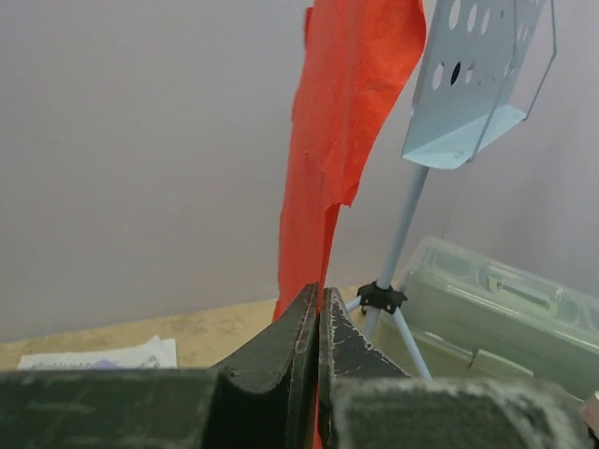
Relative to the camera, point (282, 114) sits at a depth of 69 cm.
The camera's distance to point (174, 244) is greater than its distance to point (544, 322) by 13 cm.
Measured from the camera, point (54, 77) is 54 cm away.
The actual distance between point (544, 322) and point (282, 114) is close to 54 cm.
